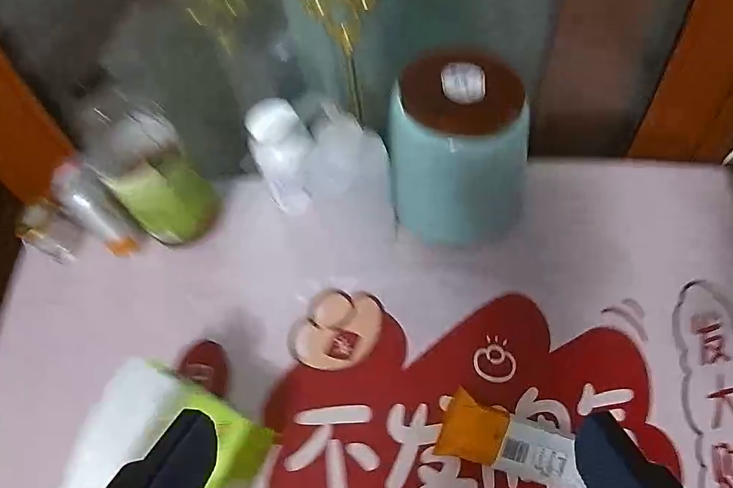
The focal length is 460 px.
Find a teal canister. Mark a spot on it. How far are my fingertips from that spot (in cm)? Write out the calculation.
Where the fingertips would meet: pixel (389, 407), depth ≈ 13.1 cm
Teal canister: pixel (457, 107), depth ≈ 28.1 cm
Forward = object depth − fingertip depth = 28.1 − 13.1 = 15.0 cm
Right of the fingertips ≈ 4.5 cm
Down from the fingertips ≈ -15.4 cm
Distance = √(forward² + right² + down²) = √(15.0² + 4.5² + (-15.4)²) = 22.0 cm
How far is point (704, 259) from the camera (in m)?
0.364
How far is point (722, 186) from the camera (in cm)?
39.8
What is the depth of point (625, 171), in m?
0.411
